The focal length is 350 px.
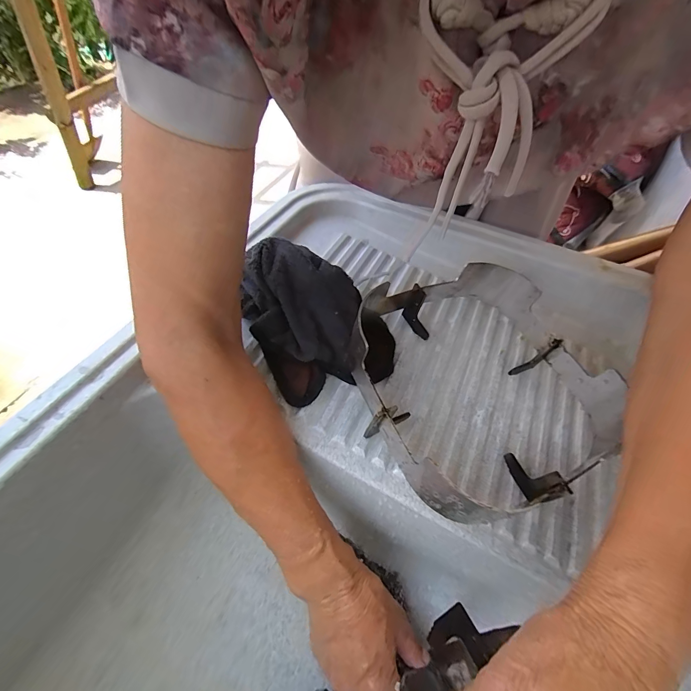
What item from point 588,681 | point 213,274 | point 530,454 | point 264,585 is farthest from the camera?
point 264,585

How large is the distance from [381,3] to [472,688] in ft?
1.050

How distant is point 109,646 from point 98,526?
11.5 cm

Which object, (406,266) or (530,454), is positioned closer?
(530,454)

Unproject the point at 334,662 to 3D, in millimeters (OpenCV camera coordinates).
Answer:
(-9, 244, 269)

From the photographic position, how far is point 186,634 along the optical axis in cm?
33.5

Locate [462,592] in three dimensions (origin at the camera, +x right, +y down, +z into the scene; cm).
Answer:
(11.4, 24.0, 34.0)

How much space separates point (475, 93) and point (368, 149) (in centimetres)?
9.7

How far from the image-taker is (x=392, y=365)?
34.3cm

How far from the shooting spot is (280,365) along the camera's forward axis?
1.038 feet

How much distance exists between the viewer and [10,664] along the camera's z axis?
0.275m

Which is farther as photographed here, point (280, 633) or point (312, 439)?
point (280, 633)

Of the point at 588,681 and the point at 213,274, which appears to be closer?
the point at 588,681

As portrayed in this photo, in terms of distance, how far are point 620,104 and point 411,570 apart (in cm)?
40.8

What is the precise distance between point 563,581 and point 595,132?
0.314 m

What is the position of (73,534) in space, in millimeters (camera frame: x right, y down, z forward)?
(-225, 156, 289)

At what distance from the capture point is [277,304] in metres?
0.315

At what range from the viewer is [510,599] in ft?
1.033

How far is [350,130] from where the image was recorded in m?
0.234

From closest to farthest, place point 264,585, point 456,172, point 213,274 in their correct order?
point 456,172 → point 213,274 → point 264,585

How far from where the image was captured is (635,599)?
159 millimetres

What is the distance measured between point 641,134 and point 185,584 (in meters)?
0.505

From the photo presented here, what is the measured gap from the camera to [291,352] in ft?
0.996
